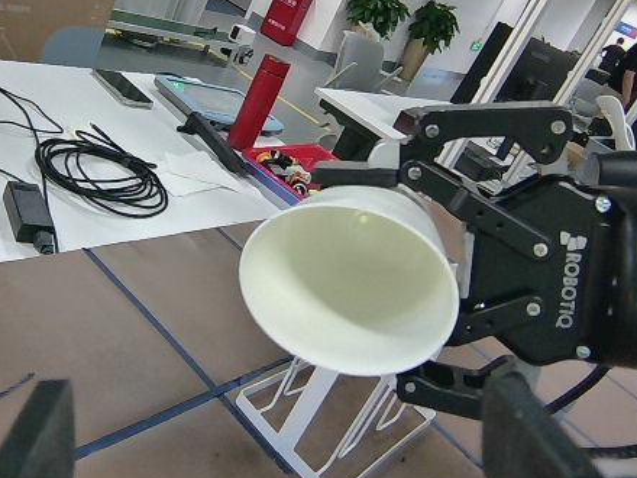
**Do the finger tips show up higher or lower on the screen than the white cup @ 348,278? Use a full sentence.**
In the photo, the finger tips appear lower than the white cup @ 348,278.

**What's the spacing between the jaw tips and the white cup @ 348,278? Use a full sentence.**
Measured from the fingertips, the white cup @ 348,278 is 173 mm away.

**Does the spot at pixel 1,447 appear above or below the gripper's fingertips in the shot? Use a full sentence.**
The spot at pixel 1,447 appears below the gripper's fingertips in the shot.

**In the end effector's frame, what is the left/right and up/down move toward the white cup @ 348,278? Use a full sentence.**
The in-plane displacement from the gripper axis to the white cup @ 348,278 amounts to 42 mm to the right and 24 mm down.

